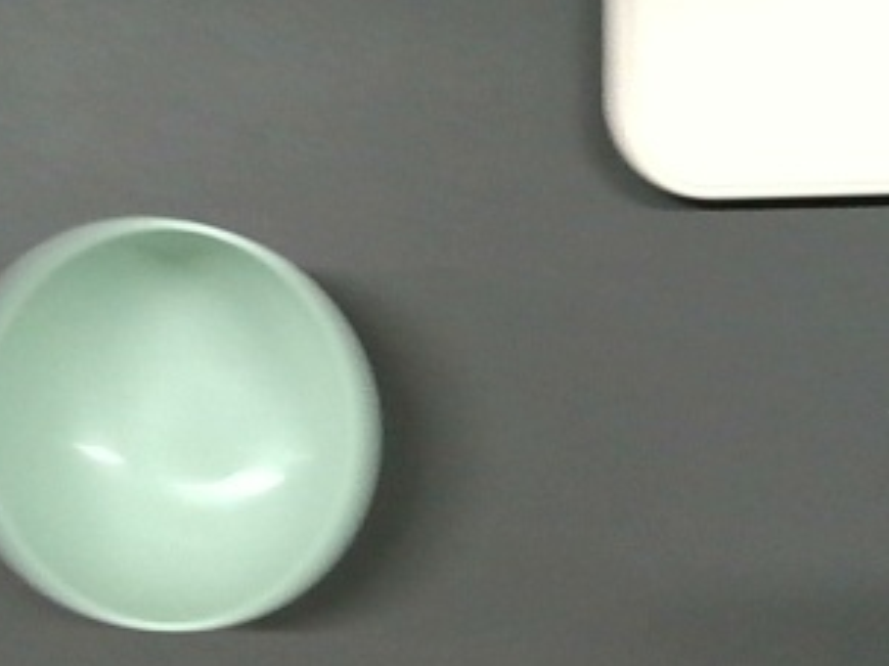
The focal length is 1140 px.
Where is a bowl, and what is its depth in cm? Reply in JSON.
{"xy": [165, 426], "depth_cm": 41.6}
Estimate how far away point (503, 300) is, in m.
0.411
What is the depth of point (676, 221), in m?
0.406
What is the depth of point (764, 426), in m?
0.414
